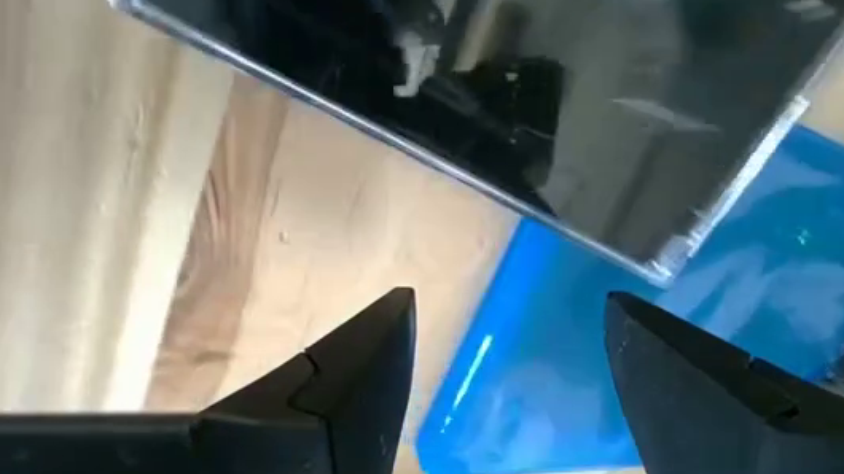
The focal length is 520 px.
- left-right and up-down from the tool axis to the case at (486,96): left: 0.3 inches, up: 1.7 inches
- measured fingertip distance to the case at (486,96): 2.0 inches
